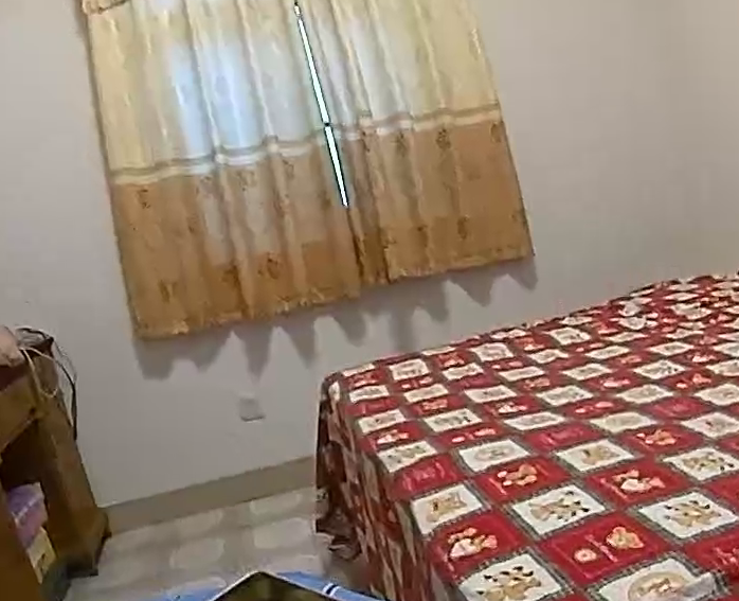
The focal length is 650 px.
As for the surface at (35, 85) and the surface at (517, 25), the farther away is the surface at (517, 25).
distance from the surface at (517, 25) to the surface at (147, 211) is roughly 5.3 feet
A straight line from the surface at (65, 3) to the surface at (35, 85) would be 1.1 feet long.
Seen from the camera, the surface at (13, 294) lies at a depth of 6.9 feet.
